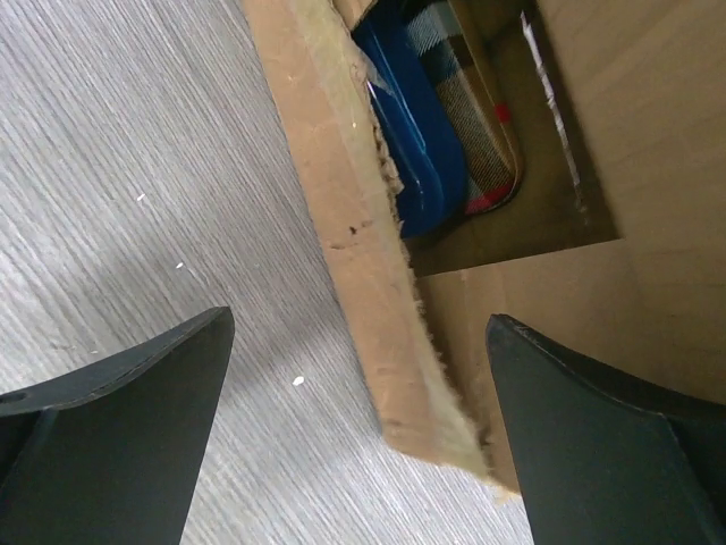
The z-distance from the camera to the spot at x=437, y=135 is 20.6 cm.
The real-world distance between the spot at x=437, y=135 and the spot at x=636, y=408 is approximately 16.0 cm.
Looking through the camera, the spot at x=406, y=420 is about 20.9 cm away.
